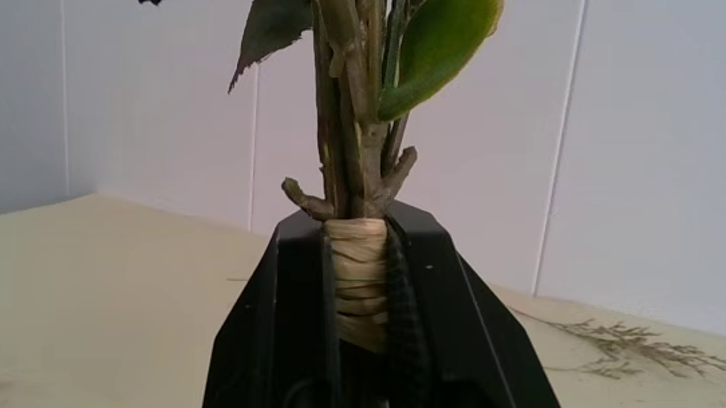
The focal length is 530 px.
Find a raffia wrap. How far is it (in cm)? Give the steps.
Location: (358, 274)
Endpoints: (355, 218), (357, 344)
Size in the image = sqrt((357 - 355)**2 + (344 - 218)**2) = 126 px
True size ~ 1.9 cm
Depth = focal length * true size / size in the image = 530 * 1.9 / 126 = 8.0 cm
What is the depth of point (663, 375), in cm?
45.7
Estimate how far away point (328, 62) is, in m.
0.08
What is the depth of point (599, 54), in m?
0.56
